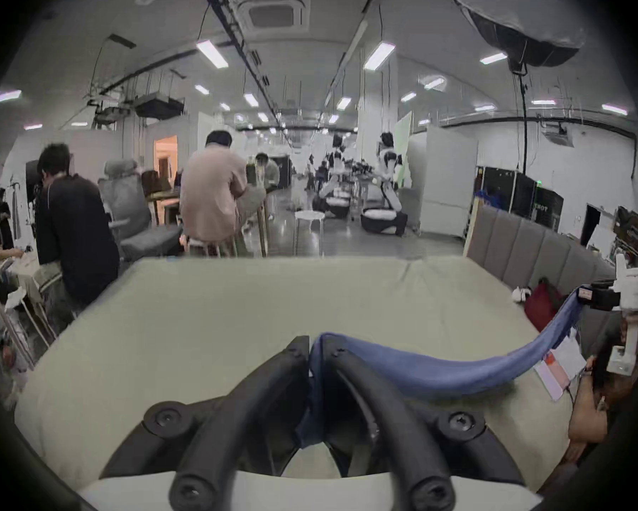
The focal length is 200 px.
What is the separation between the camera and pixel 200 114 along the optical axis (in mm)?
4484

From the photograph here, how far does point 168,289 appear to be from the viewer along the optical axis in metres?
0.652

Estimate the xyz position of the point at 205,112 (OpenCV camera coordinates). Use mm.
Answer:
(-3747, -4747, 4881)

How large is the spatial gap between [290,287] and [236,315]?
0.752 ft

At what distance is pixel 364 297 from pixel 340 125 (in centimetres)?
699.3

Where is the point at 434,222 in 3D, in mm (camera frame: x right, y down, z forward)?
(1904, -534, 2962)

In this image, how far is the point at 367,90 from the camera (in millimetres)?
4243

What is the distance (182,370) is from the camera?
365 mm

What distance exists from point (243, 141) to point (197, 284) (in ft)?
23.369

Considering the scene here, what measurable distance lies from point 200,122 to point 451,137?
6.565 meters

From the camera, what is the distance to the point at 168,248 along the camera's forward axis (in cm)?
132.2

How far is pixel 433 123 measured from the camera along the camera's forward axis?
5.402 metres

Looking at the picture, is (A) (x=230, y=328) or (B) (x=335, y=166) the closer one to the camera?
(A) (x=230, y=328)

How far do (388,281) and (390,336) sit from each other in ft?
1.046

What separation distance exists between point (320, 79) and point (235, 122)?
3.317m

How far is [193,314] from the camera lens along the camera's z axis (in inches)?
21.75

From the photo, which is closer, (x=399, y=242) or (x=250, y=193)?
(x=250, y=193)

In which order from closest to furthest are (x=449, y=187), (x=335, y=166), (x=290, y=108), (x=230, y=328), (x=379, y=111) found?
1. (x=230, y=328)
2. (x=449, y=187)
3. (x=335, y=166)
4. (x=379, y=111)
5. (x=290, y=108)

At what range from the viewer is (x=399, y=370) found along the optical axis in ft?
0.399

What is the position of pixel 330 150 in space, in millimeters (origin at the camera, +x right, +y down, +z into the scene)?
(217, -1903, 3366)

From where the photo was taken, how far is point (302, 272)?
2.788 ft

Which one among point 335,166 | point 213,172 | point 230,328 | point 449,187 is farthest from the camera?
point 335,166

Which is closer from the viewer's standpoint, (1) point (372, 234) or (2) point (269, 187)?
(1) point (372, 234)
